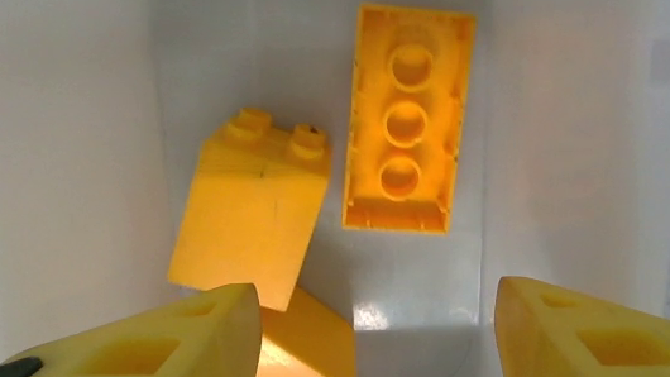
Which way, right or left, must a person slide the taller brick near (248, 219) in this image to put it in line with the gripper?
right
Should the taller brick near (248, 219) go down or up in the frame in order to reach the long brick near (403, 119)?
up
I need the long brick near (403, 119) at the taller brick near (248, 219). Do I move it left or right in the picture?
left
